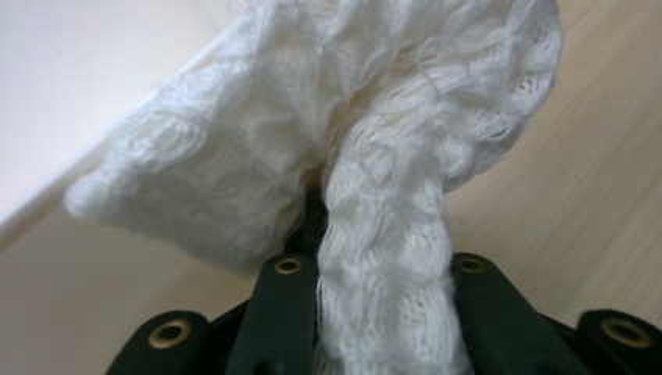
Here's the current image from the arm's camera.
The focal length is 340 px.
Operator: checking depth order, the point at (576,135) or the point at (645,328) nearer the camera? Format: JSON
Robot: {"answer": "point at (645,328)"}
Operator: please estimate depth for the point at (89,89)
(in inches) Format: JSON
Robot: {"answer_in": 9.6}
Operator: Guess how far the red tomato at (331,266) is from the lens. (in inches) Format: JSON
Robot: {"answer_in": null}
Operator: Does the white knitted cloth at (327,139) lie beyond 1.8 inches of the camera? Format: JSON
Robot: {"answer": true}
